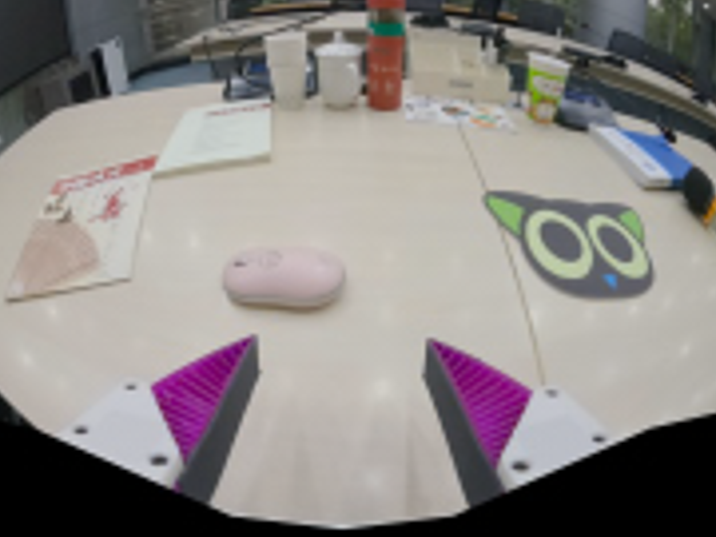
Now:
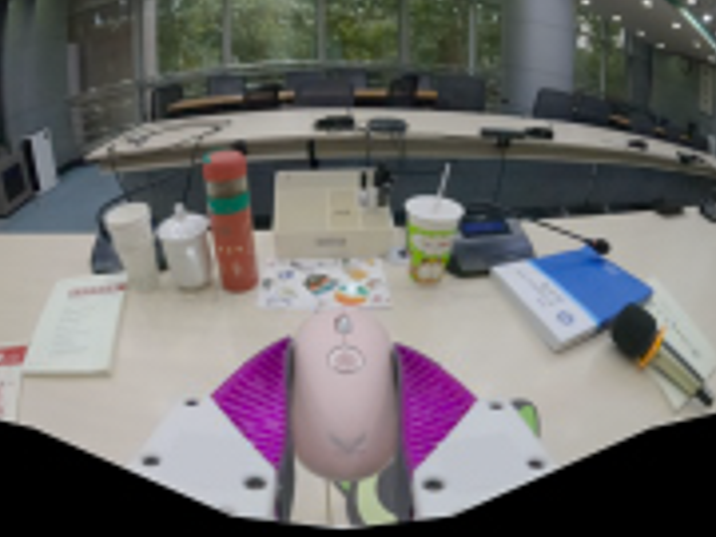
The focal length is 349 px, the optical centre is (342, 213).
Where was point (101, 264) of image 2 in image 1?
[238, 93]
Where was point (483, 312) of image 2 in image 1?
[586, 150]
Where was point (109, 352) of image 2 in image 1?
[268, 142]
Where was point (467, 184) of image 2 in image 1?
hidden
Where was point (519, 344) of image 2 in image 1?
[616, 175]
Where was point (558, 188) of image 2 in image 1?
hidden
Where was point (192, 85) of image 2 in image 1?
out of view
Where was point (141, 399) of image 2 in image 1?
[309, 173]
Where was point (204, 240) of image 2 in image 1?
[360, 62]
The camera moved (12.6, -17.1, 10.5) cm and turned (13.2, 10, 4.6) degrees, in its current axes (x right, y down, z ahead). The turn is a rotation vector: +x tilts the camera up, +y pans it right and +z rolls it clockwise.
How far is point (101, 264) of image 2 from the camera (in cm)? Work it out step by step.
Match in image 1: (238, 93)
Lens distortion: too large to triangulate
Depth by eye ≈ 55.4 cm
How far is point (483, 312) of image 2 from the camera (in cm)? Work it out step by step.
Match in image 1: (586, 150)
Lens distortion: too large to triangulate
Depth by eye ≈ 49.4 cm
